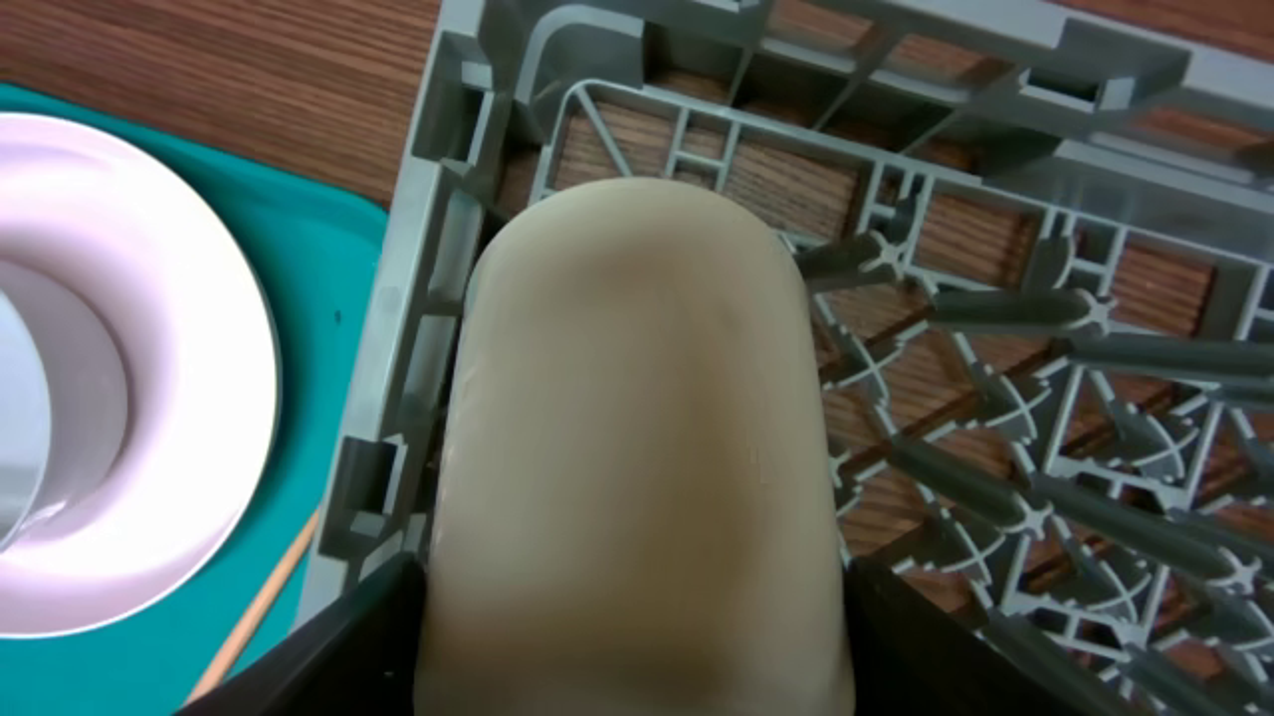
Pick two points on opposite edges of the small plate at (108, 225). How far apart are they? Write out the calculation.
True size ≈ 16.4 cm
Opposite edges: (139, 152), (139, 609)
Size in the image = 609 - 152 = 457 px
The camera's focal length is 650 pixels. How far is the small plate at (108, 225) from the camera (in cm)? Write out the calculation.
Depth = focal length * true size / size in the image = 650 * 16.4 / 457 = 23.3 cm
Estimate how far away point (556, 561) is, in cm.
6.5
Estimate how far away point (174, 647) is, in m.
0.25
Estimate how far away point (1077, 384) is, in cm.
23.0
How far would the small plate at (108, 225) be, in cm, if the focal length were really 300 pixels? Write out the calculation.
Depth = focal length * true size / size in the image = 300 * 16.4 / 457 = 10.8 cm
